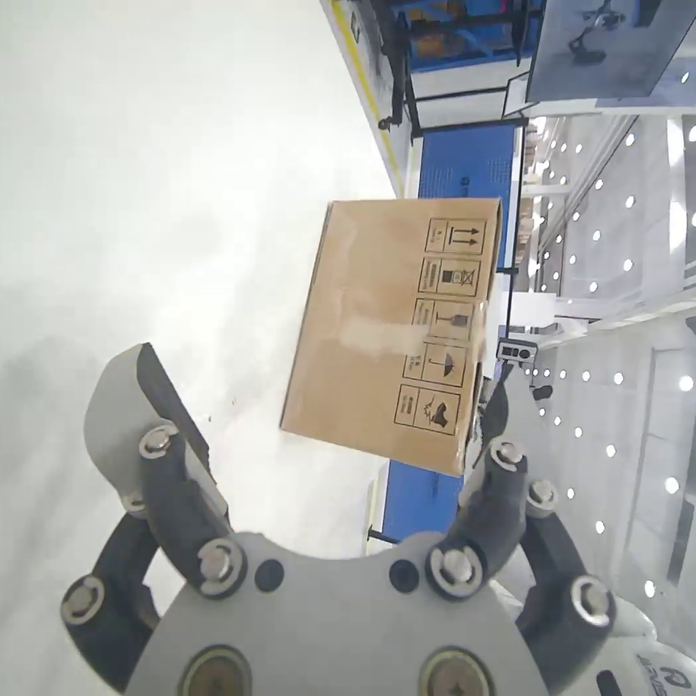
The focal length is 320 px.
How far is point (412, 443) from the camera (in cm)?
25.1
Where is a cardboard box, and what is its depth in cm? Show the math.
Pixel: (391, 339)
Opposite edges: (370, 452), (416, 200)
Size in pixels = √((416 - 370)² + (452 - 200)²) = 256 px
True size ≈ 22.5 cm
Distance from the camera = focal length × true size / size in pixels = 320 × 22.5 / 256 = 28.1 cm
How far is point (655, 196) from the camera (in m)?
3.643
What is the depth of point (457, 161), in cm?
306.2
